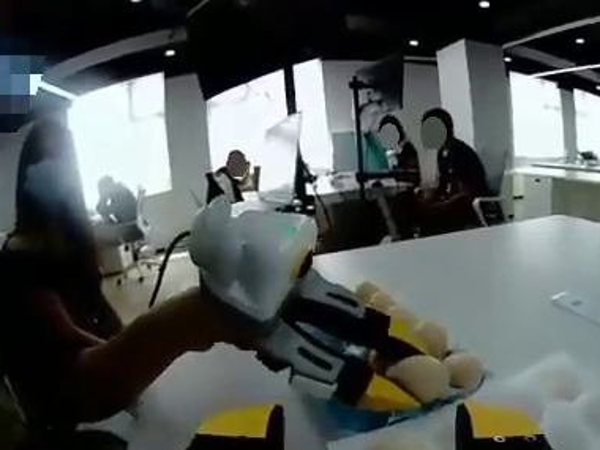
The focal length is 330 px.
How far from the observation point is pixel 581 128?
450.8 centimetres

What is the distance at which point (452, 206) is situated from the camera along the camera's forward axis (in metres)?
2.048

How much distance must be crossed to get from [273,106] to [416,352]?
4.745 m

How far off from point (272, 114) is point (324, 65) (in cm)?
109.0

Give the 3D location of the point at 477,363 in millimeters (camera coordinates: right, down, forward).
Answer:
(148, 119, 237)

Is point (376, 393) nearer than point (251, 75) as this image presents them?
Yes

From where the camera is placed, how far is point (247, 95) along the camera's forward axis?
4553mm

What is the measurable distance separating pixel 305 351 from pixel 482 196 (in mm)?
2149

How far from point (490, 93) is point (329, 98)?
230.9 centimetres

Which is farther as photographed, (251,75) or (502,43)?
(502,43)

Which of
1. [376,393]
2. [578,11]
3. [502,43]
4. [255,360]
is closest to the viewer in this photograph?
[376,393]

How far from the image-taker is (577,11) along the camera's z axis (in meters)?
2.294

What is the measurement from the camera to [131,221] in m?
3.771

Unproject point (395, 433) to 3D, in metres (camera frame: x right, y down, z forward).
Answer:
(0.062, 0.149, 0.198)

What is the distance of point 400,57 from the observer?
5.416 feet

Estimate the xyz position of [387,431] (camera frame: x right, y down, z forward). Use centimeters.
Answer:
(5.7, 14.9, 20.1)

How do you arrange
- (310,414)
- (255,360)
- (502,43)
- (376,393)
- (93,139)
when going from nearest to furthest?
1. (376,393)
2. (310,414)
3. (255,360)
4. (502,43)
5. (93,139)

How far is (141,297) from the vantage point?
9.716 ft

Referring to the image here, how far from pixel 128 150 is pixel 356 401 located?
5.046m

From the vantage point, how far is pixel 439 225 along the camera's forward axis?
83.72 inches

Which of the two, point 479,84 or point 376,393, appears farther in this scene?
point 479,84

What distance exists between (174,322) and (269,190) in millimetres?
822

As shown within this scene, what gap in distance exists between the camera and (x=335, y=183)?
2845mm
